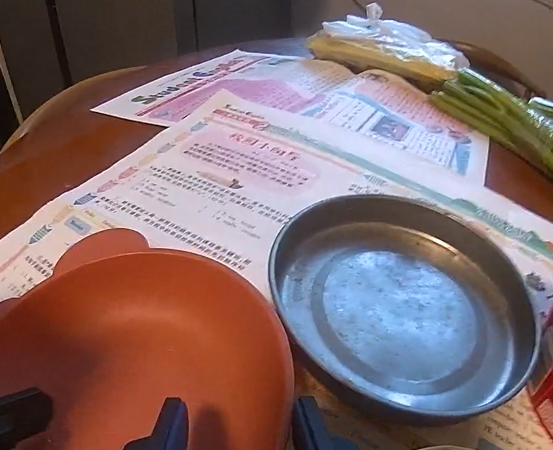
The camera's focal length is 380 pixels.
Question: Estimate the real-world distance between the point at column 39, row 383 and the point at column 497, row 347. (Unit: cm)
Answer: Around 21.6cm, point to point.

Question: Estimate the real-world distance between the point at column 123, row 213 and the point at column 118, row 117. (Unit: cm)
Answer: Around 17.1cm, point to point.

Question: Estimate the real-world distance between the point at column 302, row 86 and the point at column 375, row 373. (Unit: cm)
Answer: Around 33.1cm, point to point.

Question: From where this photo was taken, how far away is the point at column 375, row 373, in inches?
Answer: 5.9in from the camera.

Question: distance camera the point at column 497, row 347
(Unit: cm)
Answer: That's 15.9cm.

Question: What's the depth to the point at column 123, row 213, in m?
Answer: 0.225m.

